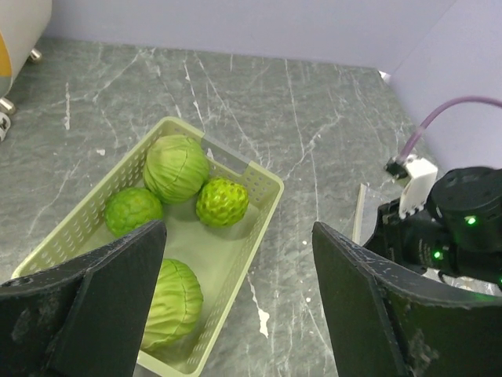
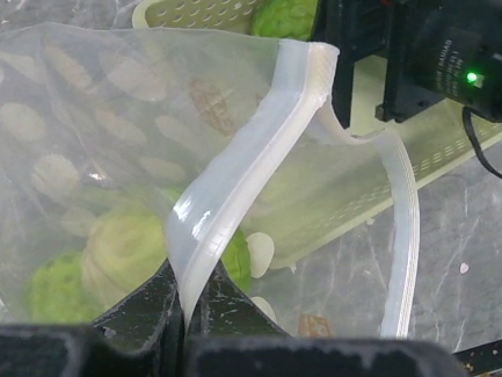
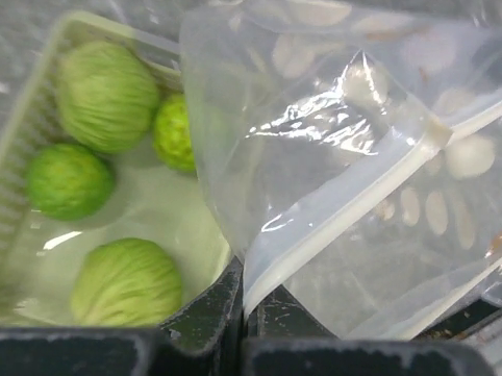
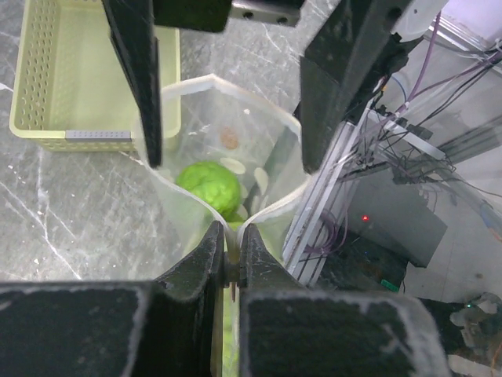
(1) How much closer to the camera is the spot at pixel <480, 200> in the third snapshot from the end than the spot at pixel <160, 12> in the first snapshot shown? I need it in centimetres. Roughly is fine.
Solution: 13 cm.
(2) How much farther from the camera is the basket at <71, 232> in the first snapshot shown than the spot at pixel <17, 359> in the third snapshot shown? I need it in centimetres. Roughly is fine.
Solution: 32 cm.
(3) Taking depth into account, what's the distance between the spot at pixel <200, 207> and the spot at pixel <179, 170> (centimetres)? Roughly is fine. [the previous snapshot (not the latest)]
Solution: 5 cm.
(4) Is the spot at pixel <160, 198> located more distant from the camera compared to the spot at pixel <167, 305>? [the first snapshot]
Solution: Yep.
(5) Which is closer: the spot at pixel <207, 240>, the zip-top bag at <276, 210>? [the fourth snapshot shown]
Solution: The spot at pixel <207, 240>.
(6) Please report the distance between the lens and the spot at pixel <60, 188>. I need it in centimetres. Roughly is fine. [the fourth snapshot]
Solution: 45 cm.
